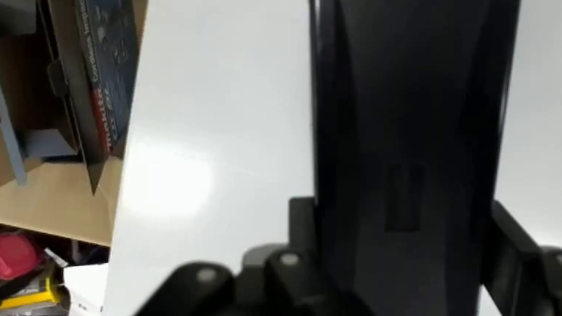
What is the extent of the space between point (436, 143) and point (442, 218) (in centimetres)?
2.2

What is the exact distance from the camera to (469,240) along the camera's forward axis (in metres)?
0.15

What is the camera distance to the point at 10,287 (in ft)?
3.80

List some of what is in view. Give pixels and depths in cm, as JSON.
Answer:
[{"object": "table", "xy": [231, 53], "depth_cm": 24.9}]

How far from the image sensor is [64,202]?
100.5 centimetres

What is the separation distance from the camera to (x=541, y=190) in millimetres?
278

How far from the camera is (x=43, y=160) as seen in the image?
1.01 m

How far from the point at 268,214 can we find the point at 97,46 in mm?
728

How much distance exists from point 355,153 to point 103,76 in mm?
897

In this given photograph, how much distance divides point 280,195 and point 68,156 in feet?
2.71

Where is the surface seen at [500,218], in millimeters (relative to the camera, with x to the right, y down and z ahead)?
(61, 17, 147)

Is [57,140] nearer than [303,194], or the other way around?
[303,194]

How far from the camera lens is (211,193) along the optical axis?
0.29 meters

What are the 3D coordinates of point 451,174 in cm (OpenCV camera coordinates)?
(4.5, 0.4, 14.2)

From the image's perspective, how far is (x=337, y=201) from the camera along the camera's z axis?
0.481ft

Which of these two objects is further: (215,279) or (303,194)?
(303,194)

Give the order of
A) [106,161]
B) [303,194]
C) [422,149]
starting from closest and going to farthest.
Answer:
[422,149], [303,194], [106,161]

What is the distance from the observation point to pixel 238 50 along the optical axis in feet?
0.81
